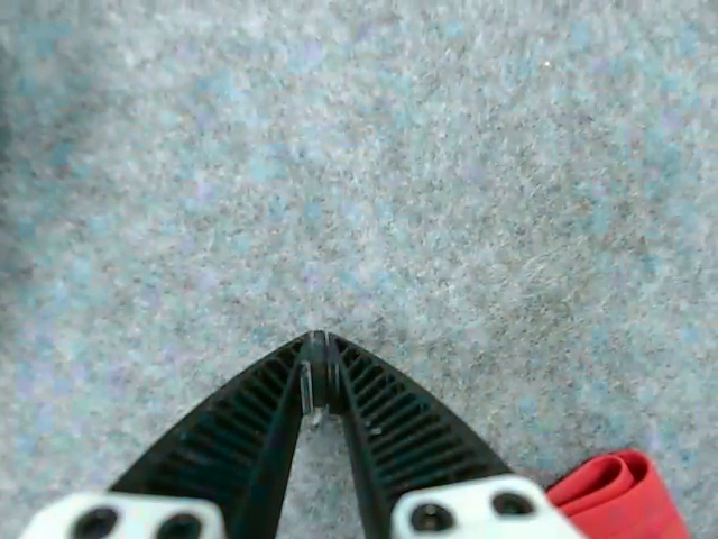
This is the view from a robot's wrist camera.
ok so point (366, 435) and point (348, 93), which one is further away from the camera in this shot
Answer: Point (348, 93).
Range to point (331, 513)?
Answer: 5.9 inches.
Would point (629, 300) be more than 9 inches from the camera in this shot?
Answer: No.
